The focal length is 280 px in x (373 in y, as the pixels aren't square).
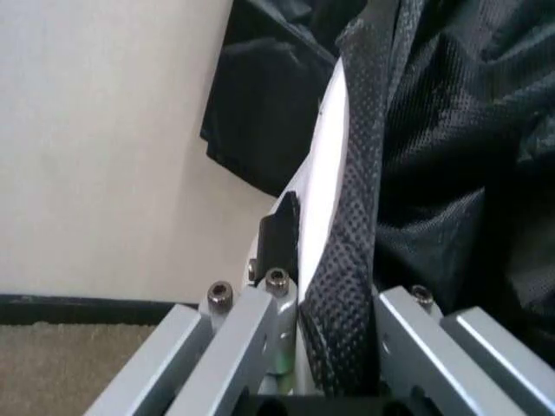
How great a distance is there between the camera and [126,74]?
0.34 meters

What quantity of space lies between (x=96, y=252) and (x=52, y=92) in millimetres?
202

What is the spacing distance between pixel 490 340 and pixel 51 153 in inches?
17.87

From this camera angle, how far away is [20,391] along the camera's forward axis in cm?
41.9

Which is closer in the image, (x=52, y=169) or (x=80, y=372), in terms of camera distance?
(x=52, y=169)

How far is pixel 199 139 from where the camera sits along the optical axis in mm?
409

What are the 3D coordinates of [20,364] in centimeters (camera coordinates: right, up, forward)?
(-39.9, -18.0, 43.6)

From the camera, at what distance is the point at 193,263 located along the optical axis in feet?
1.73

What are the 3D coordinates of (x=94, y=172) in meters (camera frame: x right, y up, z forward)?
(-0.251, 0.040, 0.386)

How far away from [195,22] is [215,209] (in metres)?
0.22

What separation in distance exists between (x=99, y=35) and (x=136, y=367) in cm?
34.3

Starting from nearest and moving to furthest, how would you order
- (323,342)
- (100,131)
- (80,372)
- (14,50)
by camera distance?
(323,342)
(14,50)
(100,131)
(80,372)

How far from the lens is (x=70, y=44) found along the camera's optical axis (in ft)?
1.00

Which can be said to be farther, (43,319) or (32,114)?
(43,319)

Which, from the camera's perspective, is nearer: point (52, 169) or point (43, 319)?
point (52, 169)

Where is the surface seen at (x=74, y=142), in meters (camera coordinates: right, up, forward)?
(-0.260, 0.067, 0.359)

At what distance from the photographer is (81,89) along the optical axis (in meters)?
0.33

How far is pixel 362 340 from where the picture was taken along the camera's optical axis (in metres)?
0.09

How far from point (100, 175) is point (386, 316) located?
42.0cm

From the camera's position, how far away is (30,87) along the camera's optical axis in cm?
31.6

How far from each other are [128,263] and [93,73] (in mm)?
247

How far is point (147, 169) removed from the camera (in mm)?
407

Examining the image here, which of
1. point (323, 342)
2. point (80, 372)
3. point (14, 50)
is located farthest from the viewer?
point (80, 372)
